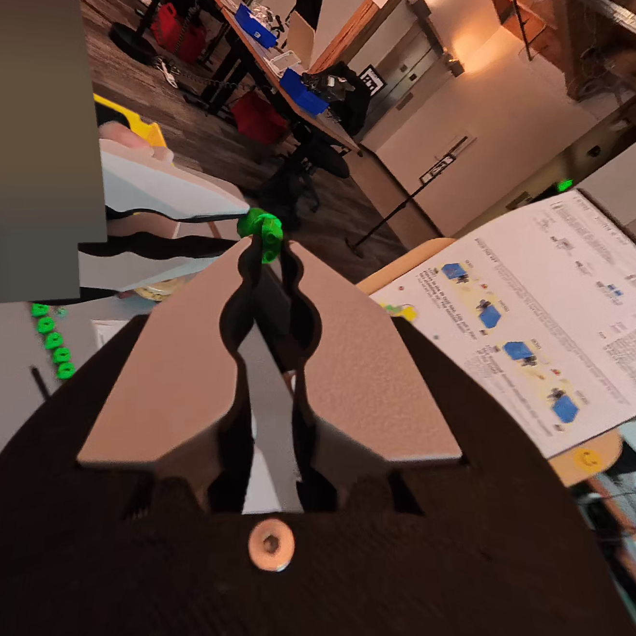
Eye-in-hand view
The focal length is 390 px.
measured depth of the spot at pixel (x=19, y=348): 38.0 centimeters
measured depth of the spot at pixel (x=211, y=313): 9.4 centimeters
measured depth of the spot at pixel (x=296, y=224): 275.3 centimeters
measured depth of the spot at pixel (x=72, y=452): 6.4 centimeters
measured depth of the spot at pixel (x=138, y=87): 243.6 centimeters
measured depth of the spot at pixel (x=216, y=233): 75.9 centimeters
